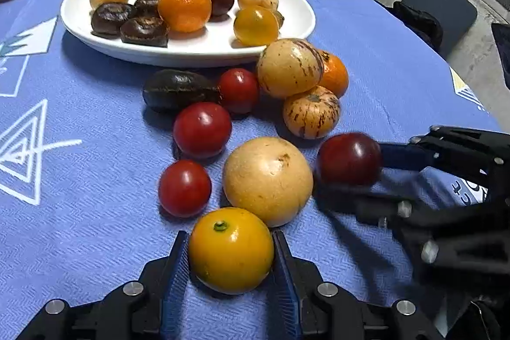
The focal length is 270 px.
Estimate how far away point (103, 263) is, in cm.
11.4
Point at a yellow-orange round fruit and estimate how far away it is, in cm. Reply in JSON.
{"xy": [230, 250], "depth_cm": 9.7}
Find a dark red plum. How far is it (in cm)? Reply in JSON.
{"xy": [349, 158], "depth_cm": 13.6}
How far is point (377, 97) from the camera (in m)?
0.228
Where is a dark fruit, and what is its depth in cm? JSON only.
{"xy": [178, 90], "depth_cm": 13.9}
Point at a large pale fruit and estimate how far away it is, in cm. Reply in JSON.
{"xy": [267, 181], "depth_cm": 11.9}
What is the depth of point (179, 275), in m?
0.095
